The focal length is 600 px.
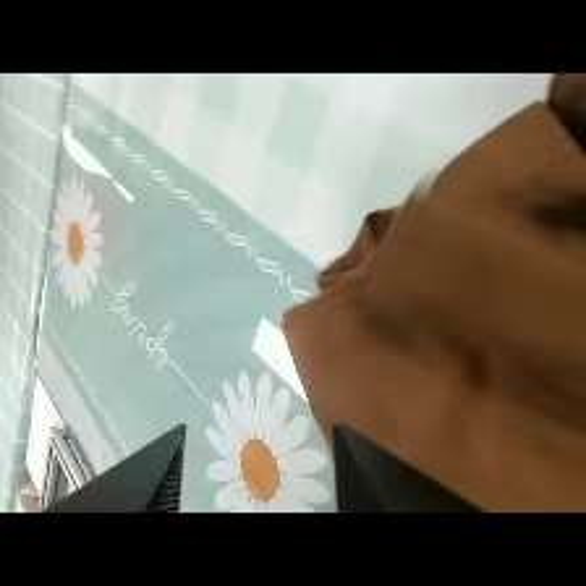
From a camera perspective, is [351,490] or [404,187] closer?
[351,490]

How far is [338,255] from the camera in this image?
1.003 ft

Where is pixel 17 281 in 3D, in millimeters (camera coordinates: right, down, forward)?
(-304, -57, 769)

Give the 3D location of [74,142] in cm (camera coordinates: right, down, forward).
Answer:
(-17.2, -17.5, 57.4)

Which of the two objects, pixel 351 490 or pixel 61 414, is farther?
pixel 61 414

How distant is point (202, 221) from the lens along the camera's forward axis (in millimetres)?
407

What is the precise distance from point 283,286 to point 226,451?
0.130 m

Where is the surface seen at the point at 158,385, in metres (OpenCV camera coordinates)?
(-0.077, 0.048, 0.479)

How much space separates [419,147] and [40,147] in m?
0.505

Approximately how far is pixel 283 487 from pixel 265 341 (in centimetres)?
8.8

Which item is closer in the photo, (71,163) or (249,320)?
(249,320)

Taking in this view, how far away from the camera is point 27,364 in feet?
2.503

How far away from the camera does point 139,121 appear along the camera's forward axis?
466 mm

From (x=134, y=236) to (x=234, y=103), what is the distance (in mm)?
162

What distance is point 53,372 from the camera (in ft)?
2.246

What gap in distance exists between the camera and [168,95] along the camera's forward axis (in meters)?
0.427

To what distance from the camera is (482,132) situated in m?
0.238

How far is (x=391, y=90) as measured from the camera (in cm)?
27.2

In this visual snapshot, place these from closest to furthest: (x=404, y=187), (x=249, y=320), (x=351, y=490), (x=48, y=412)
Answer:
(x=351, y=490)
(x=404, y=187)
(x=249, y=320)
(x=48, y=412)

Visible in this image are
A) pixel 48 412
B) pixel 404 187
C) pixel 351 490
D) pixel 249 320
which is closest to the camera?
pixel 351 490

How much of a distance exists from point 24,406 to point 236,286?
520 millimetres

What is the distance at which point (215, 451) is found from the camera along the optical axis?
16.44 inches

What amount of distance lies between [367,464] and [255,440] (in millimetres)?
225
